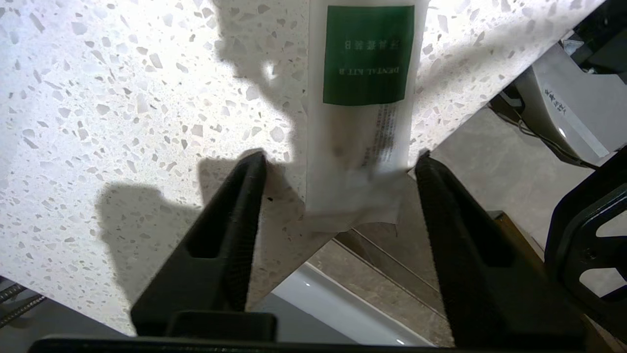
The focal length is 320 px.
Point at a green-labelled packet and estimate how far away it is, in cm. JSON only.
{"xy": [364, 88], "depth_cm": 9.9}
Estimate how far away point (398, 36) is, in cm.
9.3
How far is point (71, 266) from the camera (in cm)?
16.6
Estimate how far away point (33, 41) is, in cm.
11.1
